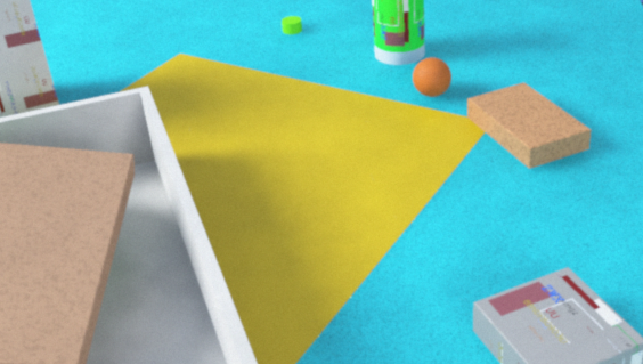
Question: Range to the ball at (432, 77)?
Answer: approx. 0.856 m

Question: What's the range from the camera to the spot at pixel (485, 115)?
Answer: approx. 0.805 m

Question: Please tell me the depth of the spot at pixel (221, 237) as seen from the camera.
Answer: approx. 0.712 m

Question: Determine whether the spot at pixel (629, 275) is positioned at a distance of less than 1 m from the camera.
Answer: yep

